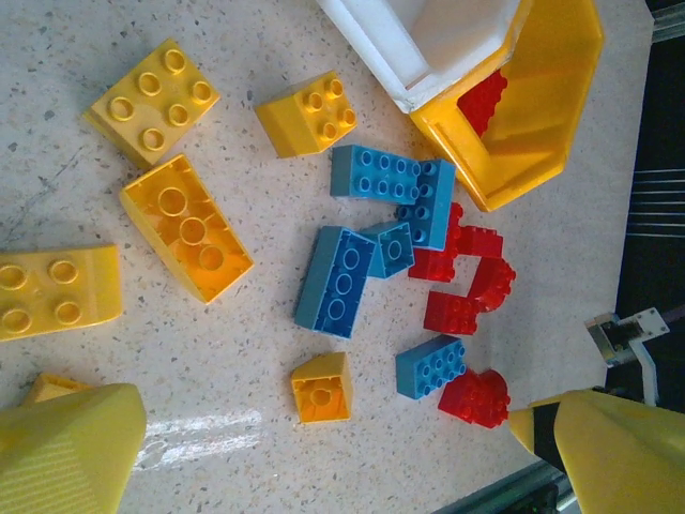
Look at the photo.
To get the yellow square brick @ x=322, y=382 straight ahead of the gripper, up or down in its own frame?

Go down.

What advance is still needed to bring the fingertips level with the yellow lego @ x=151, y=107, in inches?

Something like 4.6 inches.

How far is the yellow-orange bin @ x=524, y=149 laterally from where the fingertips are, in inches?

Something like 5.6 inches to the right.

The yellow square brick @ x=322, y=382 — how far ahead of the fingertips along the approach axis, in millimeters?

I'd say 124 millimeters.

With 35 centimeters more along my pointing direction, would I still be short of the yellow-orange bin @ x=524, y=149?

Nope

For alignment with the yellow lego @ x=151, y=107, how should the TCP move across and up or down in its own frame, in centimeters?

Move the gripper 8.4 centimeters to the left and 4.9 centimeters up.

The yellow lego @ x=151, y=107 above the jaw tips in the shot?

Yep.

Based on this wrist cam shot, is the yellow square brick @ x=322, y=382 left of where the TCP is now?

Yep

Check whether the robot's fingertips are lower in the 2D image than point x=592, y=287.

Yep.

